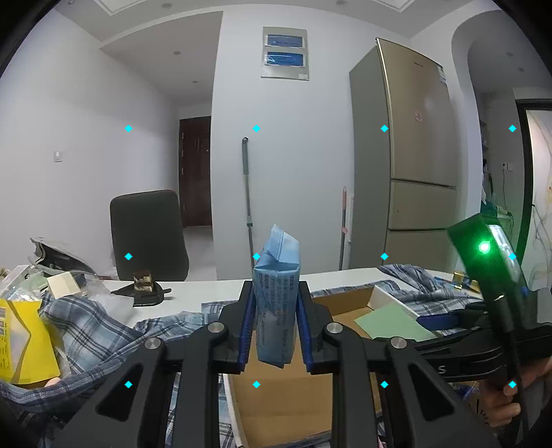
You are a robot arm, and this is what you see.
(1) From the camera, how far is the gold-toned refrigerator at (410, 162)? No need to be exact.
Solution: 34 inches
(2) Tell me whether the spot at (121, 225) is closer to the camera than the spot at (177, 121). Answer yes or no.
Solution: Yes
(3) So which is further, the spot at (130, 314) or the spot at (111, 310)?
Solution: The spot at (130, 314)
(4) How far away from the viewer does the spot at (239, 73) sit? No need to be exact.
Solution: 44 inches
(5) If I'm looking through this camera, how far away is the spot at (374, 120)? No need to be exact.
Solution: 38 inches
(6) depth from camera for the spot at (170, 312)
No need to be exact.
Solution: 12 inches
